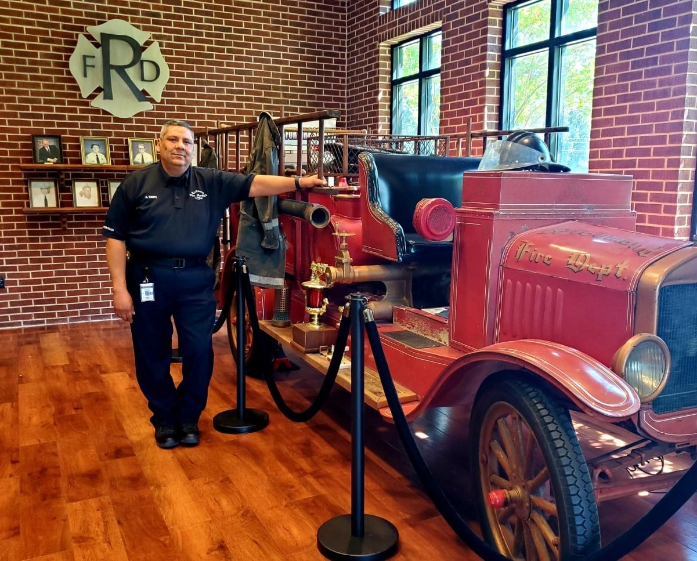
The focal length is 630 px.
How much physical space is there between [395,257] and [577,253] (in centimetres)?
107

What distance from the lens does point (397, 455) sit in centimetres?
318

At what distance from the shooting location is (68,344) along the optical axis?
5.45 metres

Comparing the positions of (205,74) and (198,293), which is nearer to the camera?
(198,293)

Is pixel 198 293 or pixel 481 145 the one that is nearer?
pixel 198 293

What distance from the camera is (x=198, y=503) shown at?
2.69 meters

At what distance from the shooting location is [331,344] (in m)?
3.55

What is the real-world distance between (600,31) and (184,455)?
3.80 meters

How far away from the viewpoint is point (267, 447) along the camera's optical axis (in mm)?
3279

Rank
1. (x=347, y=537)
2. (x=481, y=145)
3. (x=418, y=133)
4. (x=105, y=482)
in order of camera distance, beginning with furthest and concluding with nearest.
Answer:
(x=418, y=133), (x=481, y=145), (x=105, y=482), (x=347, y=537)

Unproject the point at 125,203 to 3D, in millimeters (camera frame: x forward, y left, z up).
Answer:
(3084, 1094, 379)

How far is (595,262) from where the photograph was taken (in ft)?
6.89

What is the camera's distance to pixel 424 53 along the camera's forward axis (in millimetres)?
6469

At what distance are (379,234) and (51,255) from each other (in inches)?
173

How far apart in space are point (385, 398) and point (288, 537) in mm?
689

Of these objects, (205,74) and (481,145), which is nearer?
(481,145)

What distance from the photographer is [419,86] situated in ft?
21.6

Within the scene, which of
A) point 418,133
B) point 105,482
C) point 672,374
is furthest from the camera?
point 418,133

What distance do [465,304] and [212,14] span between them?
534 centimetres

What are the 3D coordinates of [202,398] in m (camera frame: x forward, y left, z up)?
(3.38, 0.79, -0.63)

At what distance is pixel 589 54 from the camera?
15.3 feet

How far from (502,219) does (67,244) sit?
5.20 m

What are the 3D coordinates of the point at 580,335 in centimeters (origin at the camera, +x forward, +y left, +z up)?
(213, -79, -19)
